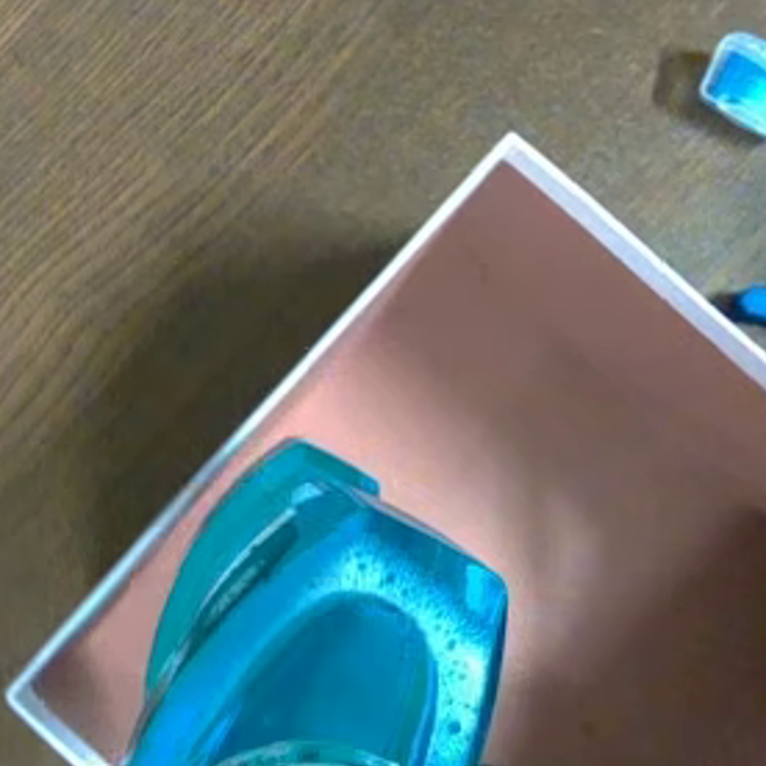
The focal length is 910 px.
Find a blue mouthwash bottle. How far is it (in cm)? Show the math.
Position in the image: (328, 642)
Opposite edges: (143, 716), (487, 719)
Size in the image = √((487 - 143)² + (719 - 716)²) = 344 px
Actual size ≈ 4.0 cm
Distance = focal length · actual size / size in the image = 910 · 4.0 / 344 = 10.6 cm
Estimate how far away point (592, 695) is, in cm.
31.4
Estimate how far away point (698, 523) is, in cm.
31.3
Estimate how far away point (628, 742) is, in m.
0.31
